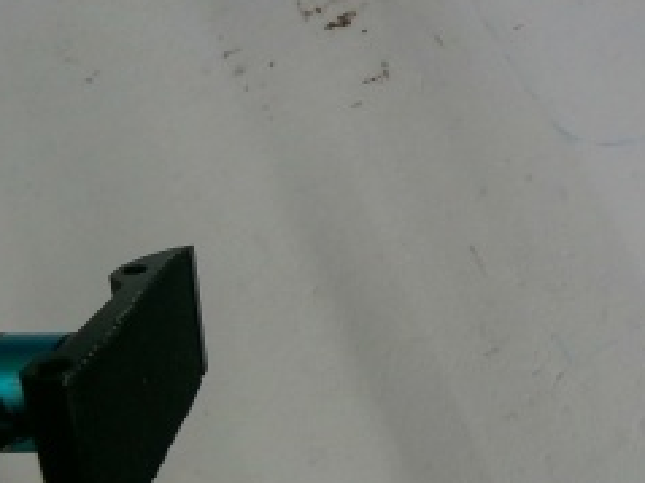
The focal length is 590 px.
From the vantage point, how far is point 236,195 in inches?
10.44

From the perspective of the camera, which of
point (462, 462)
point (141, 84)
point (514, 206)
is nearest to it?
point (462, 462)

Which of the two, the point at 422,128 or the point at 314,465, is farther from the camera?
the point at 422,128

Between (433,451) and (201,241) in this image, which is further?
(201,241)

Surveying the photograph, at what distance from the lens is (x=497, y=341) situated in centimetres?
24.6

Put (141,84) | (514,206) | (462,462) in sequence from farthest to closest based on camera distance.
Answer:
(141,84), (514,206), (462,462)

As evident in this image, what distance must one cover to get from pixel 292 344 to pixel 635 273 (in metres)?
0.154

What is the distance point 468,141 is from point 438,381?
109mm

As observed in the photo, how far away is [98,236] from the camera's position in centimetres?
26.4

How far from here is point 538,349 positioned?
0.244 m

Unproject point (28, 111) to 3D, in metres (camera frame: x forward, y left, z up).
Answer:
(0.279, 0.134, 0.059)

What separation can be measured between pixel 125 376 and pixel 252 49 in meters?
0.231

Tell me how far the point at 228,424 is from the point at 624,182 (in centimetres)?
20.5

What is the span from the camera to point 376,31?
280 millimetres

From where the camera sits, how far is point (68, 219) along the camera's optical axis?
0.875ft

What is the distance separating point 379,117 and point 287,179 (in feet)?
0.168

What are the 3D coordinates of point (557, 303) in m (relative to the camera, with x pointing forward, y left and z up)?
(0.248, -0.102, -0.027)

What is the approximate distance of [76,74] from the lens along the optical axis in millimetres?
282

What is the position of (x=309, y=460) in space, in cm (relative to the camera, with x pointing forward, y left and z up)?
(24.0, 0.5, -8.9)

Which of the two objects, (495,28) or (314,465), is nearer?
(314,465)

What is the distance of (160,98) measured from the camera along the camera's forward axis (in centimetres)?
27.7

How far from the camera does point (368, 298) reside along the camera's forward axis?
9.95 inches

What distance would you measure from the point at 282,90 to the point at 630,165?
0.541ft
